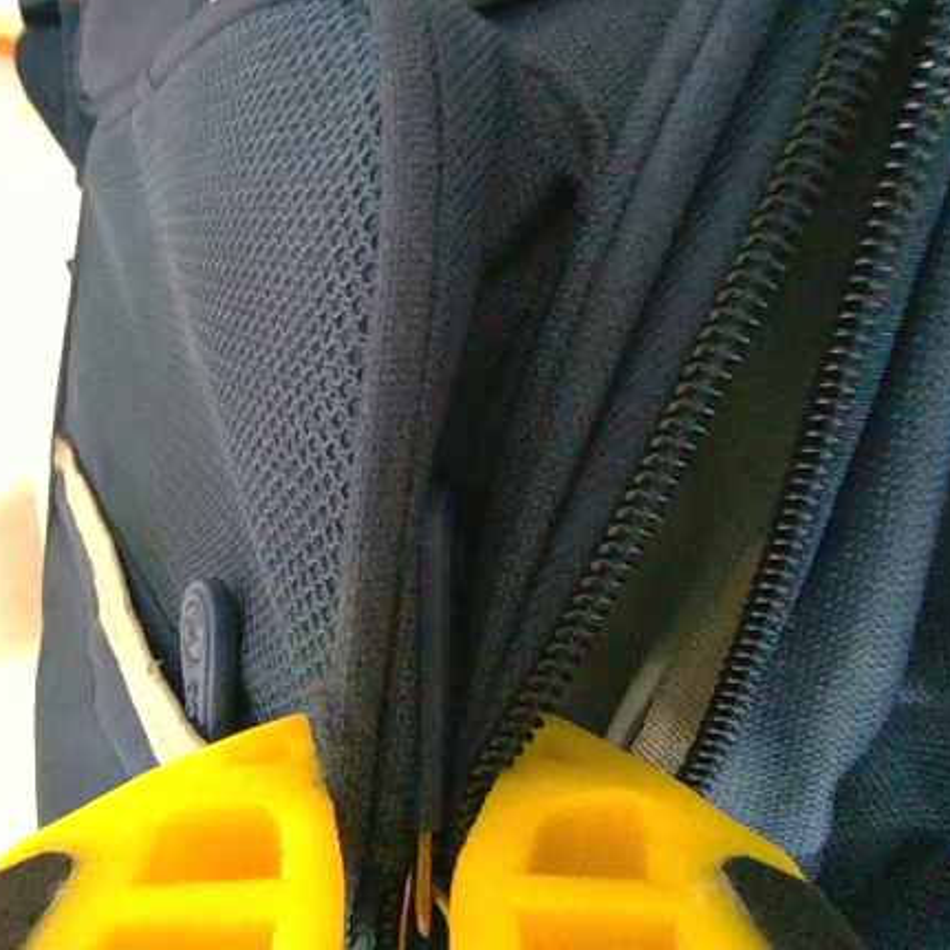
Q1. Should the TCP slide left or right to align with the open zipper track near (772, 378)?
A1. right

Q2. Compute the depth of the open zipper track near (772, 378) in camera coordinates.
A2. 3.5 in

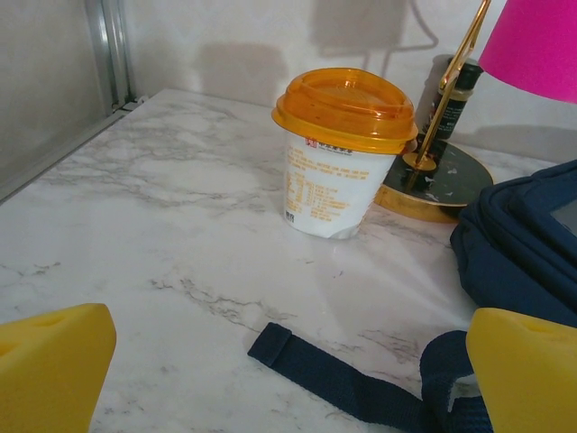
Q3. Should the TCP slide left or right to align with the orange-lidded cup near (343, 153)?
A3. right

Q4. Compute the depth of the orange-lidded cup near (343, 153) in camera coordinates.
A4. 9.0 in

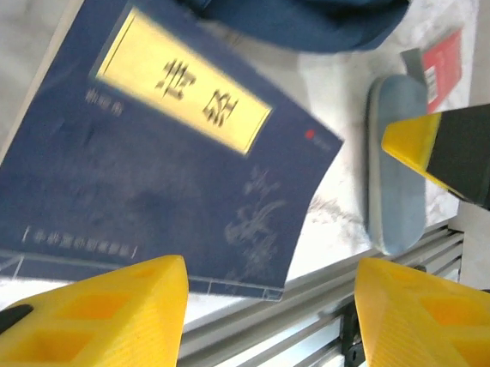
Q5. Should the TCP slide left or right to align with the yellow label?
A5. left

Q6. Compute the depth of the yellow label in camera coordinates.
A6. 6.3 in

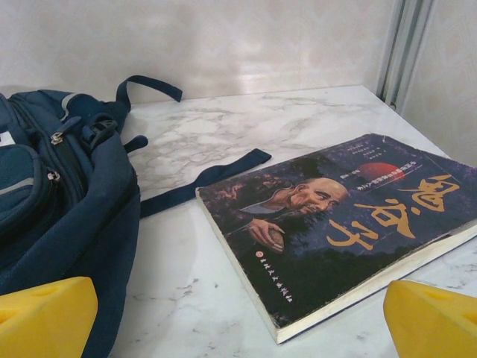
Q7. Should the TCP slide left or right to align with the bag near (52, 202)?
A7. left

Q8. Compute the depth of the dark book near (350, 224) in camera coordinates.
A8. 8.6 in

